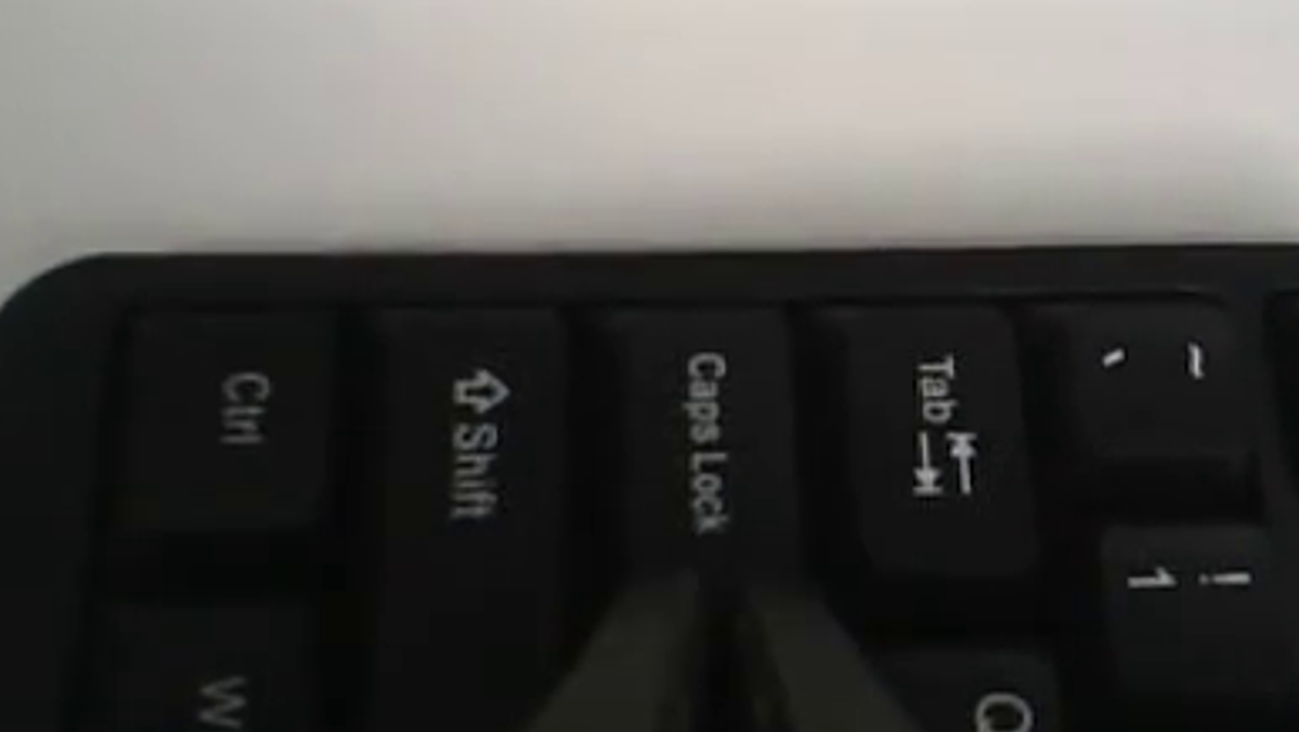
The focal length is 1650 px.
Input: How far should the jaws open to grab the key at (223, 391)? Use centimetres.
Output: 1.6
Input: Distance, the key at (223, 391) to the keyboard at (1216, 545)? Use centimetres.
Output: 8.0
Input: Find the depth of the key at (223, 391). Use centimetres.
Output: 13.3
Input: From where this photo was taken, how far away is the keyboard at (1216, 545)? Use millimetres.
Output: 132
